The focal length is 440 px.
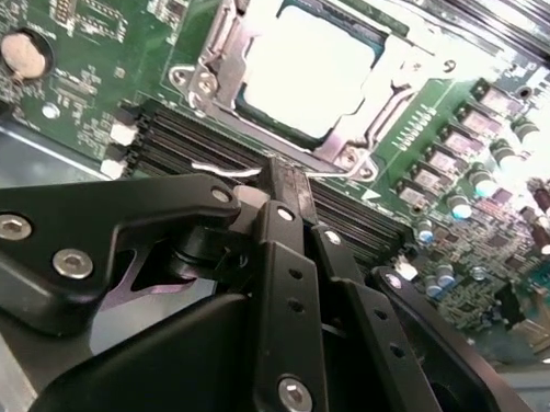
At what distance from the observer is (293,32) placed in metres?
0.164

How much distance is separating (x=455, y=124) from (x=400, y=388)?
140 mm

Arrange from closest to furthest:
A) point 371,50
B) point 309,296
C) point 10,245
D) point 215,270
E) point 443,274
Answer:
point 10,245 → point 309,296 → point 215,270 → point 371,50 → point 443,274

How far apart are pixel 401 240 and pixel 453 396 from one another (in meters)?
0.125

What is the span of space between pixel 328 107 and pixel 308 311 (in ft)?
0.379

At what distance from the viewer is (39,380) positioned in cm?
6.1

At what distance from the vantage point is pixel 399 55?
0.545 feet

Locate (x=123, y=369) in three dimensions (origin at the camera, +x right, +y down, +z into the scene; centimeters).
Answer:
(-2.2, 2.4, 6.1)

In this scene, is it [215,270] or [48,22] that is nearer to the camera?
[215,270]

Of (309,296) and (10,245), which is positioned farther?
(309,296)

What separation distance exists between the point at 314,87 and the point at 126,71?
8.3cm

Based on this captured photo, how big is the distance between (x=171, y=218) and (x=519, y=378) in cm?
18.0

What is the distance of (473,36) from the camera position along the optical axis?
0.164 meters

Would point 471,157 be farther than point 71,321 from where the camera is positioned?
Yes

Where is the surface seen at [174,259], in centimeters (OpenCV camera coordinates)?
(-2.5, 1.3, 10.7)

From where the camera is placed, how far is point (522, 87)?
17.4cm

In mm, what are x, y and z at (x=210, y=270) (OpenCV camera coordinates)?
(-16, 16, 110)

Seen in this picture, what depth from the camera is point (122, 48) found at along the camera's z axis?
7.20 inches

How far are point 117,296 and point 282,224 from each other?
0.044 m

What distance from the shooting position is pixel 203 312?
3.12 inches

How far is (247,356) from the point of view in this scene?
0.227 feet

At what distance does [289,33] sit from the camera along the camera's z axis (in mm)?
165

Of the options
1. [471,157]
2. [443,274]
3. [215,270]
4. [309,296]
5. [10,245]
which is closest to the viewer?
[10,245]
